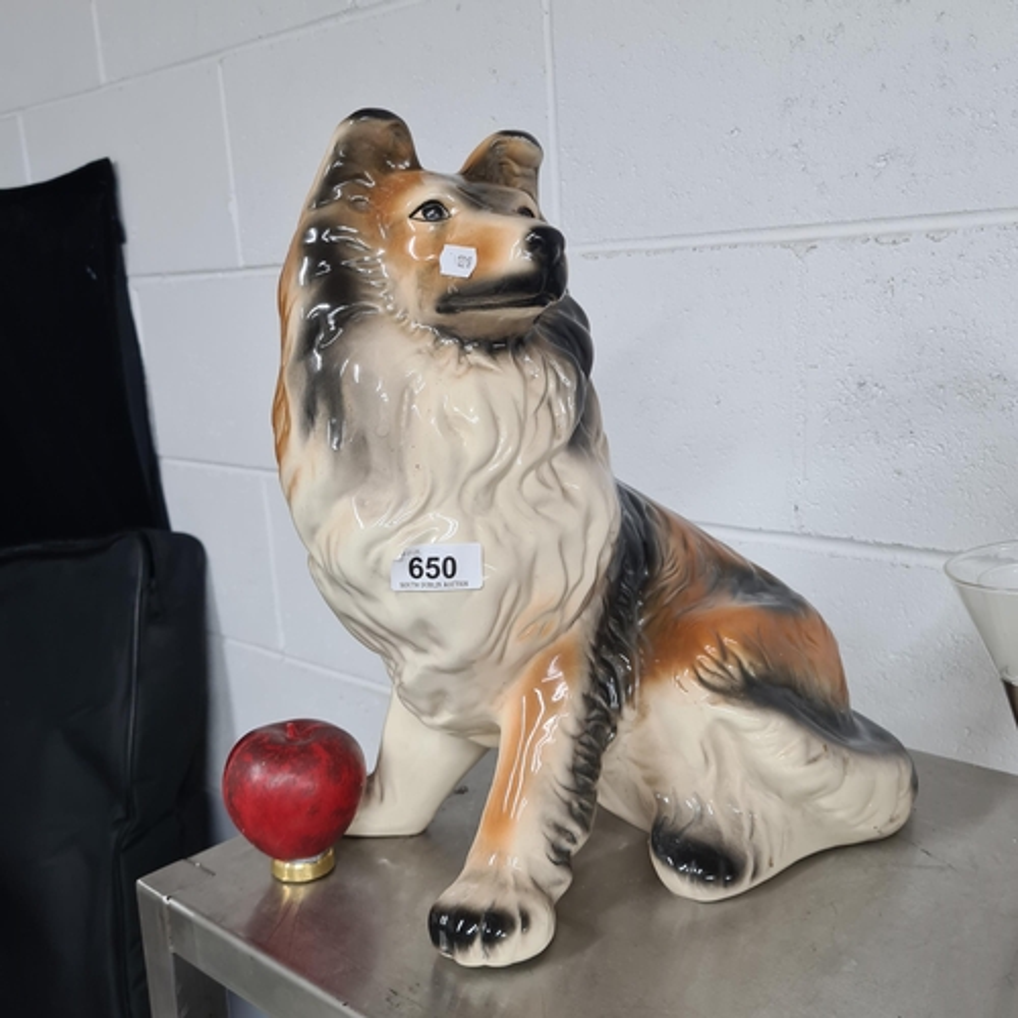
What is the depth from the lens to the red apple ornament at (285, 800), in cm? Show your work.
Opposite edges: (293, 719), (293, 883)
Physical size across the view: about 11.2 cm
Size in the image = 883 - 719 = 164 px
Focal length: about 1120 px
Depth = focal length * physical size / size in the image = 1120 * 11.2 / 164 = 76.5 cm
